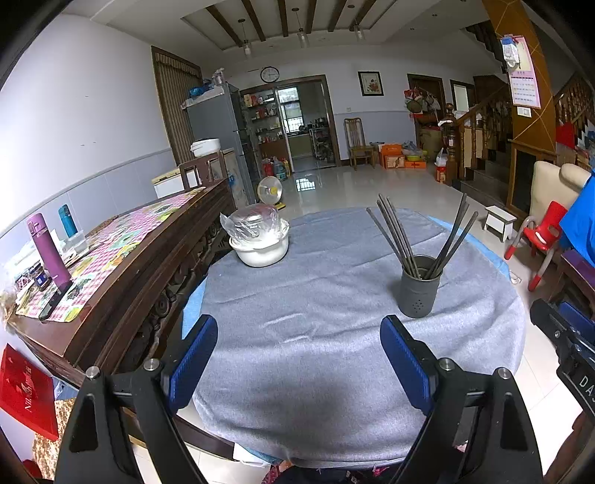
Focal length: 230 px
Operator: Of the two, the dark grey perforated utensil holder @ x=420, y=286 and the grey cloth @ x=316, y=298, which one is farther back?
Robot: The grey cloth.
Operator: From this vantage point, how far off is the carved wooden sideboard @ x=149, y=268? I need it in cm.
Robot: Approximately 44.0 cm.
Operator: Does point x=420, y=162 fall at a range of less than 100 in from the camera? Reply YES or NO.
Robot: NO.
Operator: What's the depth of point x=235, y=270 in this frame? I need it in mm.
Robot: Approximately 647 mm.
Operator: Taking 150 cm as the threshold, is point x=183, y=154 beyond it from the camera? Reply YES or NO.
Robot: YES.
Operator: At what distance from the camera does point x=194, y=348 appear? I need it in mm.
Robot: Approximately 83 mm.
